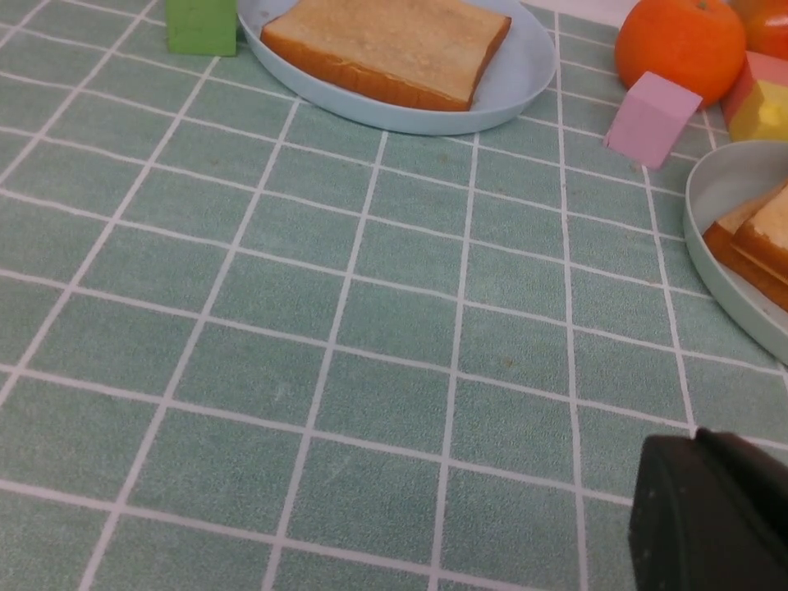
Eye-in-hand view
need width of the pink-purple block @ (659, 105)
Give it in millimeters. approximately 34mm
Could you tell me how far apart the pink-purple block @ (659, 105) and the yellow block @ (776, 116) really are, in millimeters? approximately 74mm
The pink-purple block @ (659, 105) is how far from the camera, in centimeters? approximately 39.1cm
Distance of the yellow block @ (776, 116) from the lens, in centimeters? approximately 41.1cm
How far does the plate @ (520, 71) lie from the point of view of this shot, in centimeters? approximately 43.7cm
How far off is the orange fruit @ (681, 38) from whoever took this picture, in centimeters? approximately 42.4cm
